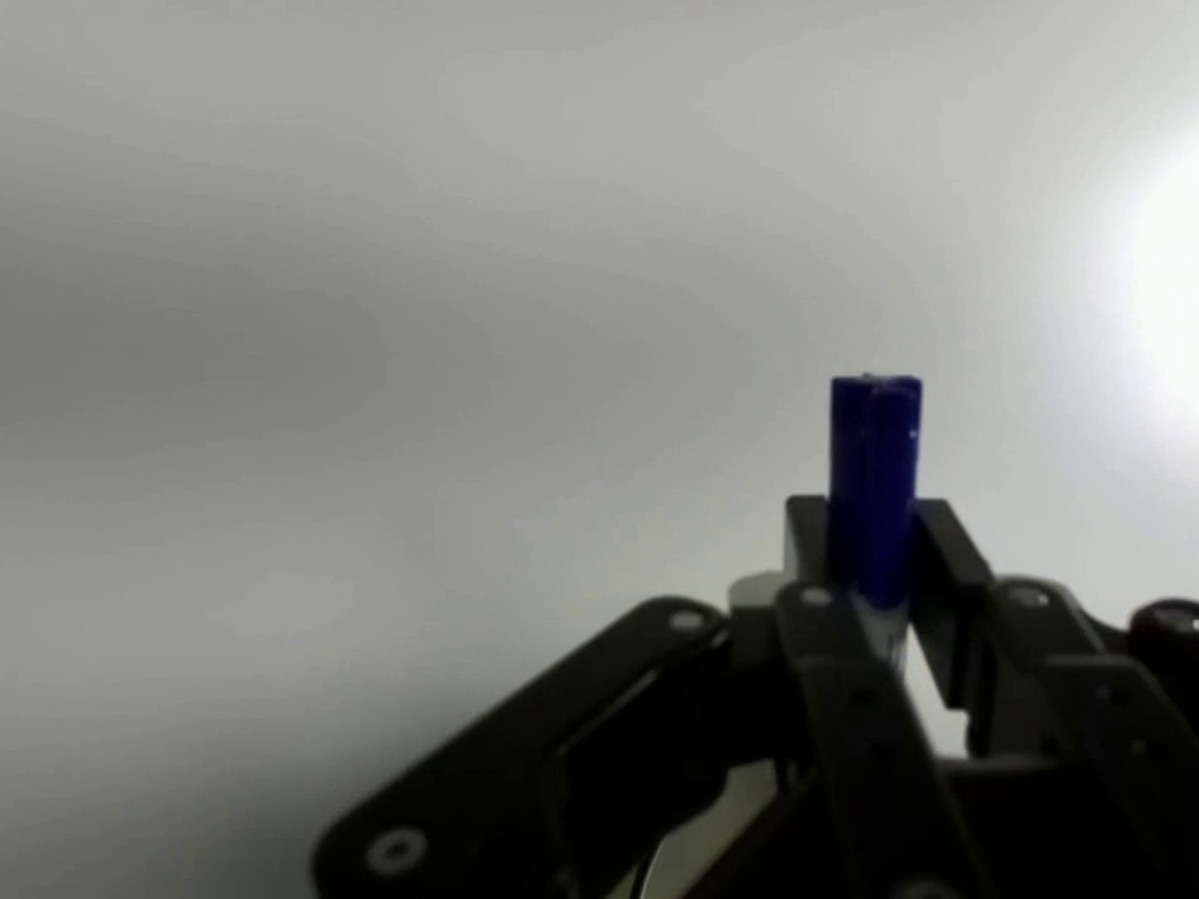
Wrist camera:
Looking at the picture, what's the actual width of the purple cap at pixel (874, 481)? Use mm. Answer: 14
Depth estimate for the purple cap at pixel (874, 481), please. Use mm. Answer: 147
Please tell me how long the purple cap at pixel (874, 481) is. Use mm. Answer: 37
